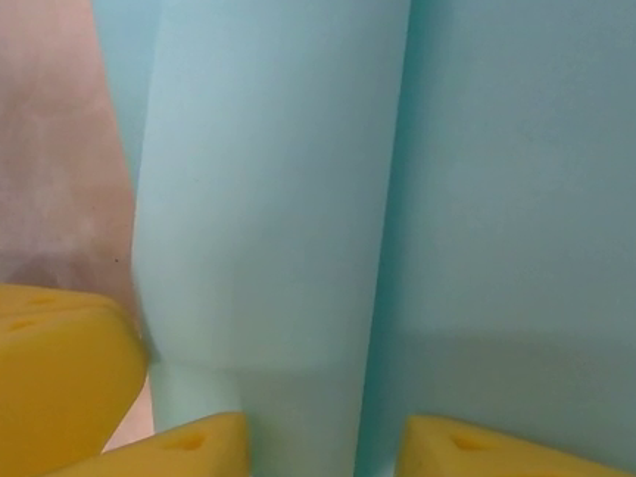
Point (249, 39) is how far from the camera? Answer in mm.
84

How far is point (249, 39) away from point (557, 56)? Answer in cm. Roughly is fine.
4

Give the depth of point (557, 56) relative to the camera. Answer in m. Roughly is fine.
0.07

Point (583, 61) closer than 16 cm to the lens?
yes

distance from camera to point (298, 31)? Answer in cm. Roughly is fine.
8

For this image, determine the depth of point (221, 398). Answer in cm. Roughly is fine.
10

